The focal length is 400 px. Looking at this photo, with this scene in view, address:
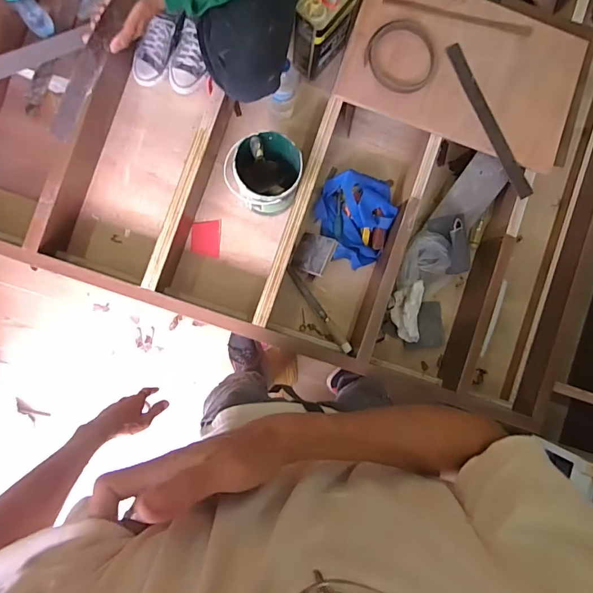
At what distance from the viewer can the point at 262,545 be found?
0.24 m

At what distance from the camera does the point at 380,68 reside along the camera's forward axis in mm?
1068

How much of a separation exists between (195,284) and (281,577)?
40.96 inches

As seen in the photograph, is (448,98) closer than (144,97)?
Yes

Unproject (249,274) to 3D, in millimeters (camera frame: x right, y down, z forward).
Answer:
(-137, -64, 1198)

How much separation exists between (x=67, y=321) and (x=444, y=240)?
1.25 metres

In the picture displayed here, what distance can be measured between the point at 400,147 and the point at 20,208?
1.19 metres

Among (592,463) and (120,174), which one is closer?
(592,463)

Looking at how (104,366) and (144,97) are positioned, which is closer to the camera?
(144,97)

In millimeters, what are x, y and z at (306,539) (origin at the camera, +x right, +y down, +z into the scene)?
(7, 152, 254)

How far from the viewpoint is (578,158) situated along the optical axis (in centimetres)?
121.2

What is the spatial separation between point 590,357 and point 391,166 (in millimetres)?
997

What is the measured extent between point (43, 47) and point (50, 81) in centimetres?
10.2

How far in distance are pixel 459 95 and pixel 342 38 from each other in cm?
37.4

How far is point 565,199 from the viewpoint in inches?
48.10

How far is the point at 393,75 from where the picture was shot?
3.515 feet

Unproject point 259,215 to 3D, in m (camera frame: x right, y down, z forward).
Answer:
(-0.111, -0.244, 1.220)

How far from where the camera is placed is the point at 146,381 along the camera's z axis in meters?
1.39

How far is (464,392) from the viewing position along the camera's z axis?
3.568 feet

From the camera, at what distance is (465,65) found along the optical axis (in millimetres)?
1076

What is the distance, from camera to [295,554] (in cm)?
24.0

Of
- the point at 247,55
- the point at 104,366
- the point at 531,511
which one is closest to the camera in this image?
the point at 531,511

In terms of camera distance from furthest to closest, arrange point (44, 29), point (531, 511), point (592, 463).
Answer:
point (44, 29) → point (592, 463) → point (531, 511)
